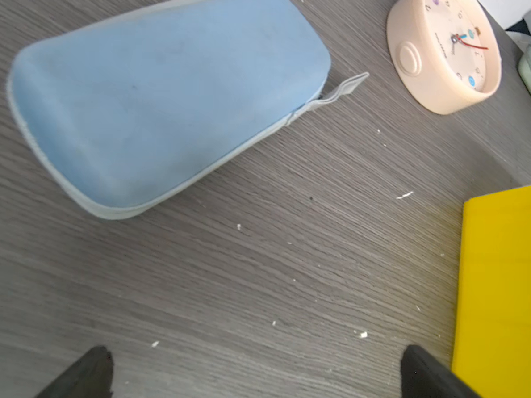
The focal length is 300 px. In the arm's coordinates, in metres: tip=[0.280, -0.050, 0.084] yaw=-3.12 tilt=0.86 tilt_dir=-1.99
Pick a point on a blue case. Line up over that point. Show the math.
Blue case: pixel (166, 95)
Where the gripper would land: (184, 342)
Error right in the image ~ -0.026 m
Error up in the image ~ 0.102 m
Image right, in the arm's axes = (cos(yaw), sin(yaw)) = (cos(-3.12), sin(-3.12)) = (-1.000, -0.022)
Image up, in the arm's axes = (-sin(yaw), cos(yaw)) = (0.022, -1.000)
Move = error right * image right + error up * image up = -0.026 * (-1.000, -0.022) + 0.102 * (0.022, -1.000) = (0.028, -0.101) m
New position = tip + move = (0.280, -0.050) + (0.028, -0.101) = (0.308, -0.151) m
Distance to move = sqrt(0.028**2 + (-0.101)**2) = 0.105 m
Lined up before the move (within 0.02 m)? 0.105 >= 0.02, so no
